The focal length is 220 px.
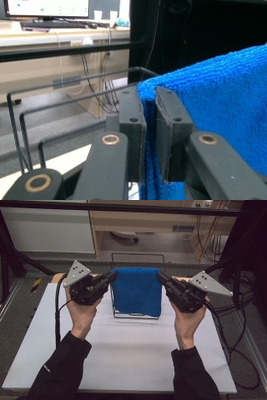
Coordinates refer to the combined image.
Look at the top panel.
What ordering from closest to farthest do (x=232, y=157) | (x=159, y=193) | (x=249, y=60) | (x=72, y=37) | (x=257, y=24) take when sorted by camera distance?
(x=232, y=157) → (x=159, y=193) → (x=249, y=60) → (x=257, y=24) → (x=72, y=37)

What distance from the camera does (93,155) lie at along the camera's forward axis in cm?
6.3

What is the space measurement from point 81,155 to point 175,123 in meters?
0.538

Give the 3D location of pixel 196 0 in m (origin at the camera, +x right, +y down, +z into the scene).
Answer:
(0.383, -0.606, 1.330)

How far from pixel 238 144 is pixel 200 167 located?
4.76 inches

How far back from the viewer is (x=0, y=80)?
1.272 metres

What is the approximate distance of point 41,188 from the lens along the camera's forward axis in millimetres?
55

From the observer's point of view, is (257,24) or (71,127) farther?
(71,127)

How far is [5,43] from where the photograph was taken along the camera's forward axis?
1.165 meters

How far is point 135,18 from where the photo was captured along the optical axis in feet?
4.519

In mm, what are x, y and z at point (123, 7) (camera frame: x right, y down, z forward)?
(-224, -1939, 4526)

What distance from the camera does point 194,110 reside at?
125 mm

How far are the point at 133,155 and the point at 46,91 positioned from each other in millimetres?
1543

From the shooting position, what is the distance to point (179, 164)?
3.14 inches

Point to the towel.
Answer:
[236, 108]

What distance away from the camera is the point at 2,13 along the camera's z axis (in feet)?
4.746

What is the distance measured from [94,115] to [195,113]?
5.974ft

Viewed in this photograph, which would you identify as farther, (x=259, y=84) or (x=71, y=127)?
(x=71, y=127)
